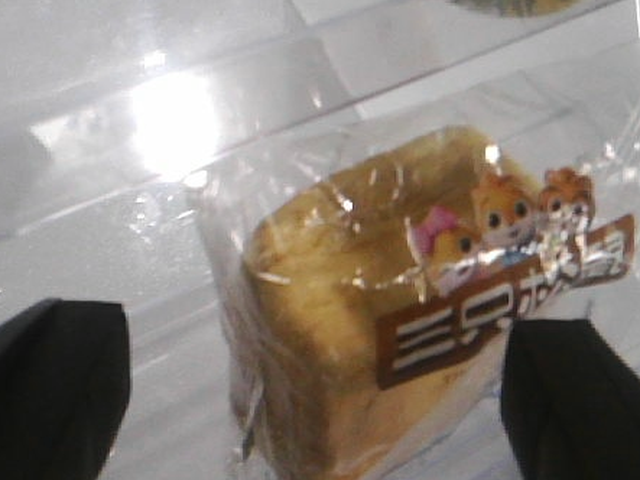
Of point column 448, row 207 and point column 627, row 479, the shallower in depth is point column 627, row 479.
The distance between the lens and point column 481, row 71 is 39.6 centimeters.
In the real scene, point column 266, row 417 and point column 424, row 255 are separated by 5.7 centimeters, point to point.
The distance between the lens and point column 266, row 417 is 16.3 centimeters.
Measured from the camera, point column 424, row 255 is 13.3 centimeters away.
Relative to the camera, point column 194, row 456 sits at a depth of 28.9 centimeters.
